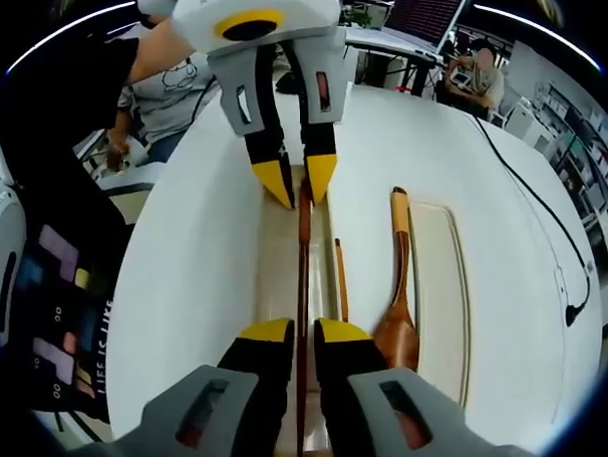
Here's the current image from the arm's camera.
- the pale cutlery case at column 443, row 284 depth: 14.5 centimetres
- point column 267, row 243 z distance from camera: 16.2 centimetres
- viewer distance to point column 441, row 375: 10.4 centimetres
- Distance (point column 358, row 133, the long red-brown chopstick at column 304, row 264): 19.2 centimetres
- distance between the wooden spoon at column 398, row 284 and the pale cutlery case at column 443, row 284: 4.7 centimetres
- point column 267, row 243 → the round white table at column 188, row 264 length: 6.7 centimetres
